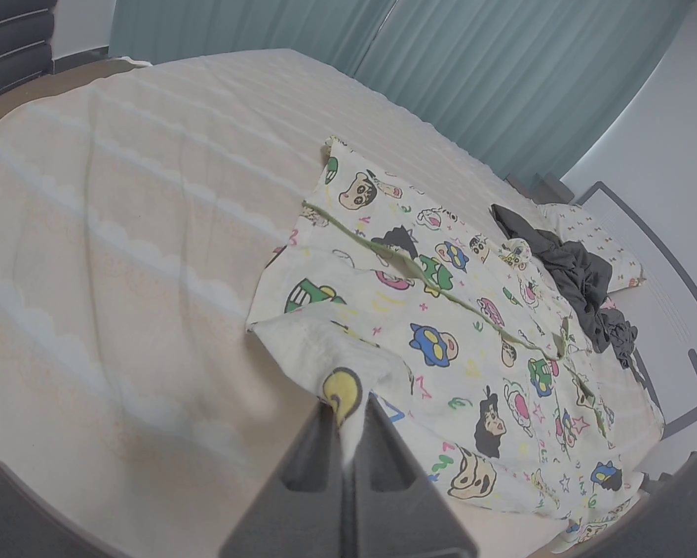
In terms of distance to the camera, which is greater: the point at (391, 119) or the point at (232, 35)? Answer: point at (232, 35)
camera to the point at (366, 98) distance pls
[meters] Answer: 0.783
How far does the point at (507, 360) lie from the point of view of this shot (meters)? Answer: 0.248
